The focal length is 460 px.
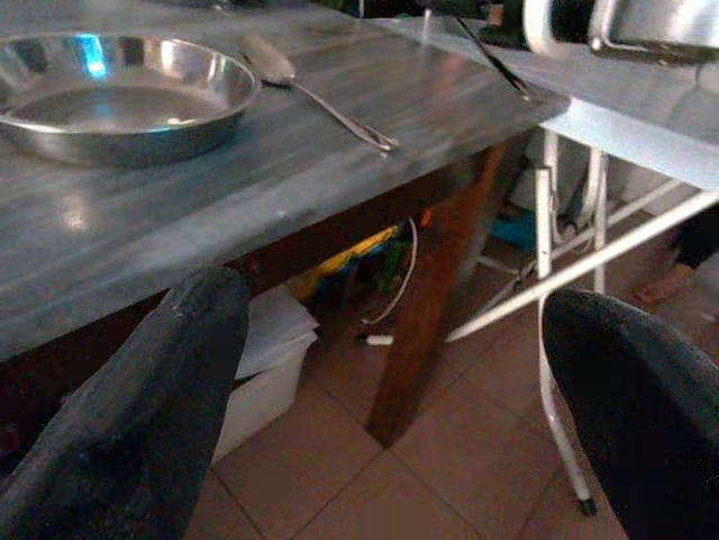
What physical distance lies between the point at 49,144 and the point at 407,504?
82.6 centimetres

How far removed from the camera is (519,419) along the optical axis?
101.8cm

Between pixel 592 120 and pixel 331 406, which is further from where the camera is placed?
pixel 331 406

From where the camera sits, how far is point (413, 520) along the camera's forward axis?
2.739ft

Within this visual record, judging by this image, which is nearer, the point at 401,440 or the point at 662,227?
the point at 662,227

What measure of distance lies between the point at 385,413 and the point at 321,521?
0.712ft

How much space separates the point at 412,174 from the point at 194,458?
293 mm

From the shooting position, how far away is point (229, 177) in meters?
0.275

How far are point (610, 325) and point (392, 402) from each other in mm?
811

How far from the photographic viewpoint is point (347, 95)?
1.369 feet

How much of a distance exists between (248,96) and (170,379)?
0.272 m

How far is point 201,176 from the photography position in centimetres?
27.2

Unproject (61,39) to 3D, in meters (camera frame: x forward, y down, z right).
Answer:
(0.298, -0.149, -0.196)

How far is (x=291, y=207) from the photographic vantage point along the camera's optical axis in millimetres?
268

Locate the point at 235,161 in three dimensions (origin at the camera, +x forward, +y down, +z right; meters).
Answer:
(0.290, -0.068, -0.080)

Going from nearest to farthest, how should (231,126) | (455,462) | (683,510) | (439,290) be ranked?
1. (683,510)
2. (231,126)
3. (439,290)
4. (455,462)

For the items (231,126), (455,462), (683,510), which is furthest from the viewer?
(455,462)

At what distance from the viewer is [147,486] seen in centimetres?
6.0

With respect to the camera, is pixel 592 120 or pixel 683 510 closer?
pixel 683 510

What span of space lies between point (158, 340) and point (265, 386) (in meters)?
0.773

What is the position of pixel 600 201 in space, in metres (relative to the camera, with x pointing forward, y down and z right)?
(0.872, -0.129, 0.450)

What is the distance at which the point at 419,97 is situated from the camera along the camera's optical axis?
440 millimetres

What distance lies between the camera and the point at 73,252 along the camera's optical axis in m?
0.211
